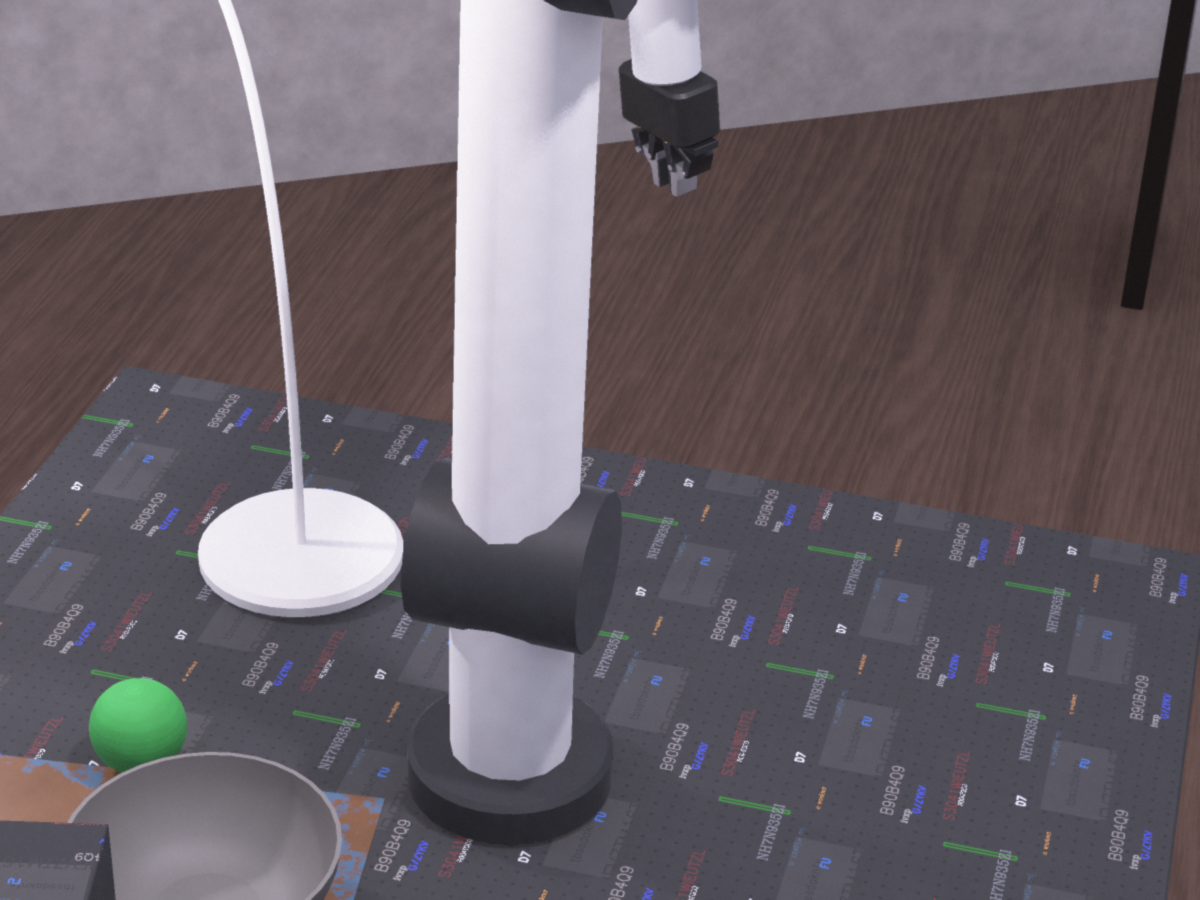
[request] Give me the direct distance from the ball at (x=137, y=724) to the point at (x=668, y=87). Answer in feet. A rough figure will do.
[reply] 2 ft
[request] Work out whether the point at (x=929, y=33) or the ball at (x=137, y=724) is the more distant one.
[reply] the point at (x=929, y=33)
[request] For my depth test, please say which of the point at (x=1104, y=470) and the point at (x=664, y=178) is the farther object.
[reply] the point at (x=1104, y=470)
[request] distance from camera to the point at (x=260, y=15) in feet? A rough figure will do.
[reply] 14 ft
